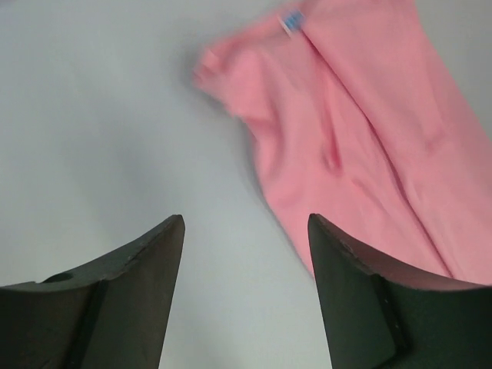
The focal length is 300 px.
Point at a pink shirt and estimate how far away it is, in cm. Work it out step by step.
Position in the image: (362, 131)
Edge pixels: (271, 208), (466, 101)
Apparent span = √((466 − 271)² + (208 − 101)²) = 222 px
Actual span ≈ 23.2 cm
Depth = focal length × actual span / apparent span = 300 × 23.2 / 222 = 31.4 cm
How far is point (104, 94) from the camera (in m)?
0.286
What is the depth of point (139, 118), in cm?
29.0
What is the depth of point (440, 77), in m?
0.304
